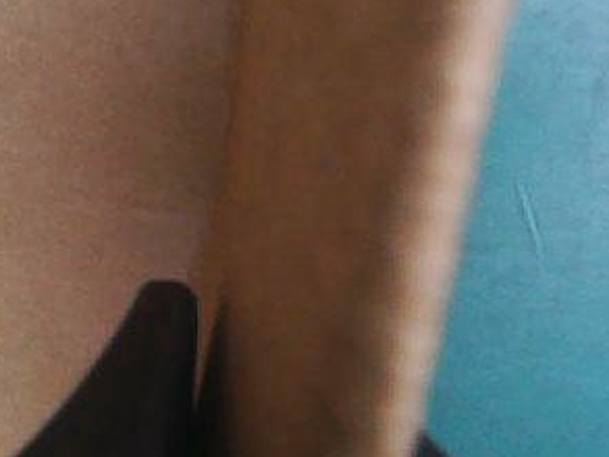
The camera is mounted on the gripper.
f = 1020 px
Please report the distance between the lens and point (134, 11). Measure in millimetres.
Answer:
approx. 152 millimetres
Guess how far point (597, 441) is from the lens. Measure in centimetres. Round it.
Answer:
approx. 18 centimetres
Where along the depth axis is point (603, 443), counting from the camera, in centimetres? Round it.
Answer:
approx. 18 centimetres
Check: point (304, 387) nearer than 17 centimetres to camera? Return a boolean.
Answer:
true
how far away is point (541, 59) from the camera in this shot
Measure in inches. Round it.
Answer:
approx. 6 inches
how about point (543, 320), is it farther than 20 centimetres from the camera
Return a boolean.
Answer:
false
